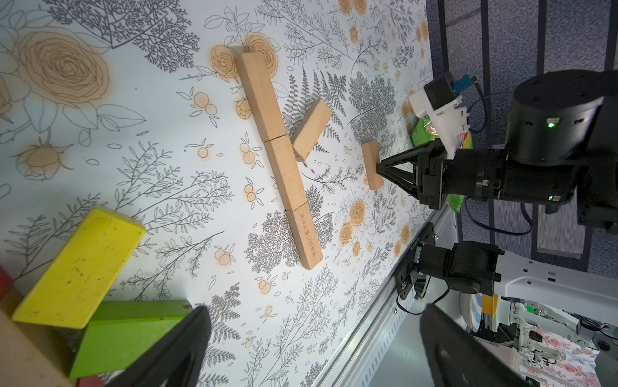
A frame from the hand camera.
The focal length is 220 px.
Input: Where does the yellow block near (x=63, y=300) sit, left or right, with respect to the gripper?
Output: Left.
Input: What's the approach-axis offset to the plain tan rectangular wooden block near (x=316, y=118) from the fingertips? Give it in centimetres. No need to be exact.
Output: 21 cm.
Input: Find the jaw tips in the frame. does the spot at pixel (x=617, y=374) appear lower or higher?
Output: Lower.
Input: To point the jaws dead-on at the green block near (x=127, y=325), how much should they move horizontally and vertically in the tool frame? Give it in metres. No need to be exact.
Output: Left: 0.12 m, then down: 0.04 m.
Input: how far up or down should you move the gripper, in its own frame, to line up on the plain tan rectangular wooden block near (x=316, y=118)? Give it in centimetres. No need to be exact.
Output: Up: 4 cm.
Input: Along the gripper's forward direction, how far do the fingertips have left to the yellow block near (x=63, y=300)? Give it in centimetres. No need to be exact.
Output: 2 cm.
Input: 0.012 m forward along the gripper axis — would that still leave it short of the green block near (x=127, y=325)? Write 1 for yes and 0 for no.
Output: 1
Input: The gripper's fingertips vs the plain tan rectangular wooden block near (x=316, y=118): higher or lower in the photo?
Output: Lower.
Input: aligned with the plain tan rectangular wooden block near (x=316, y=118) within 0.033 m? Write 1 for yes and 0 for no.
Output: 0
